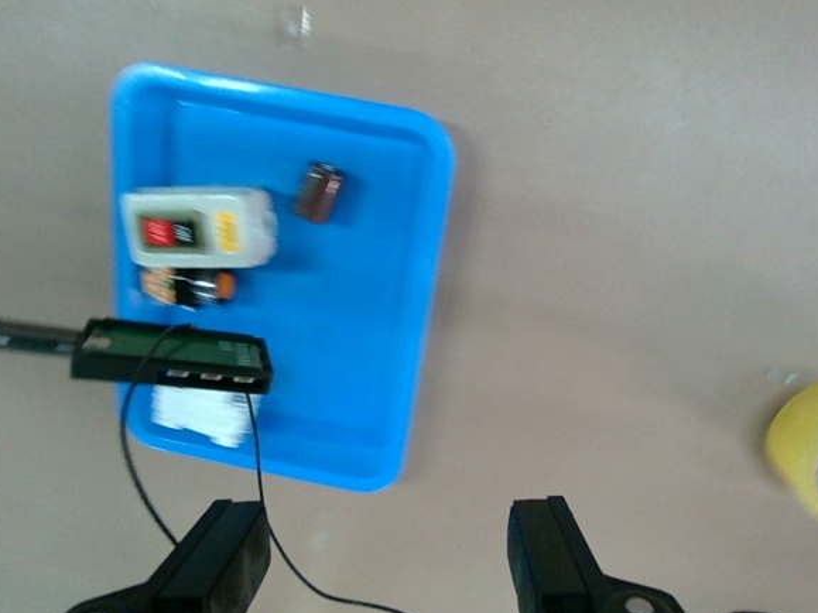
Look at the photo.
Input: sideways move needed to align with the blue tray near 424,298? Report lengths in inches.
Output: right: 0.4 inches
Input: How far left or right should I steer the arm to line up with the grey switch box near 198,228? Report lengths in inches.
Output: left: 6.3 inches
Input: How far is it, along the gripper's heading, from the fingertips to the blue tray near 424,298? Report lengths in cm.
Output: 27.5 centimetres
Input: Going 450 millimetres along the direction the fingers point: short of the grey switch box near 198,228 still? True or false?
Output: false
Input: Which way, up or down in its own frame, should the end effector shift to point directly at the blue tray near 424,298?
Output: up
